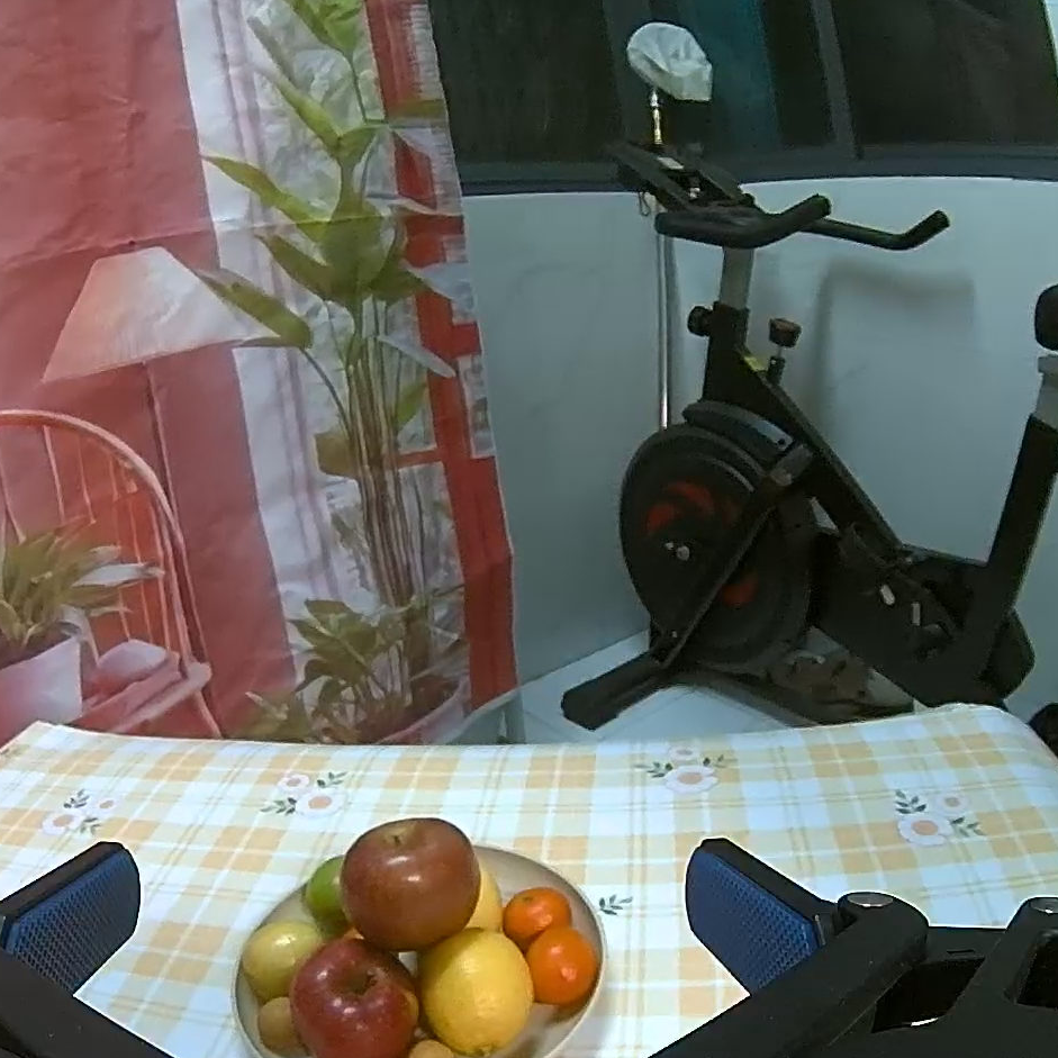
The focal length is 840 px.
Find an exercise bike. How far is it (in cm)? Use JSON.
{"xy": [754, 541], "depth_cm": 132.5}
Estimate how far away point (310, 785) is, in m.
0.62
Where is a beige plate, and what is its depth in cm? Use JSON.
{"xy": [549, 1028], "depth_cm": 37.6}
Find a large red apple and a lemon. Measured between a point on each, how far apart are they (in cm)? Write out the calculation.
Large red apple: pixel (410, 882), depth ≈ 36.2 cm
Lemon: pixel (473, 977), depth ≈ 36.0 cm
Offset in the image plane ≈ 5.4 cm
Depth offset = 36.2 - 36.0 = 0.2 cm
Total distance = √(offset in the image plane² + depth offset²) = √(5.4² + 0.2²) = 5.4 cm
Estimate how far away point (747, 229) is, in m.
0.93
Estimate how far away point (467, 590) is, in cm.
118.1
